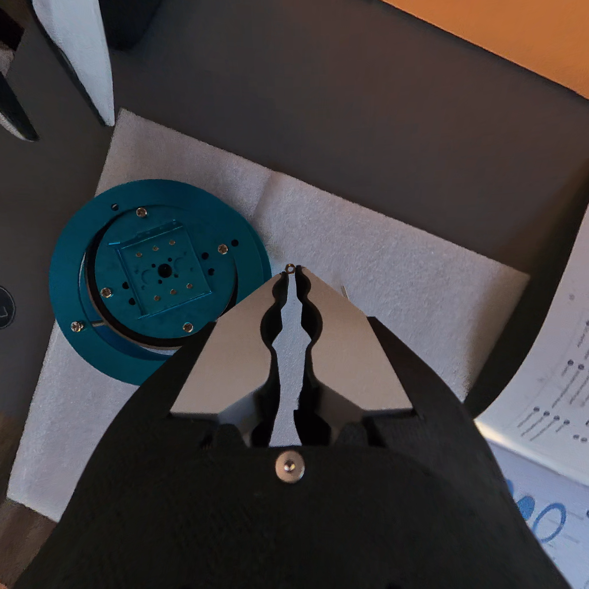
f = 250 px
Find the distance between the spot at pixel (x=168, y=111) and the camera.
Roughly 7 inches.
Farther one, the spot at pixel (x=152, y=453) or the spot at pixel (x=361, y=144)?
The spot at pixel (x=361, y=144) is further.
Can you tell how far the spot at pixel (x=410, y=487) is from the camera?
Its depth is about 2 inches.
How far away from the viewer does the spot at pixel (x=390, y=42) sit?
The camera is 6 inches from the spot at pixel (x=390, y=42).
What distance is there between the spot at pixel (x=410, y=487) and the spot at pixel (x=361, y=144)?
Best guess: 7 inches.
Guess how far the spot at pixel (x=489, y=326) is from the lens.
About 6 inches from the camera.
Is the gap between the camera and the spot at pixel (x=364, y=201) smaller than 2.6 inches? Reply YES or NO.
NO.
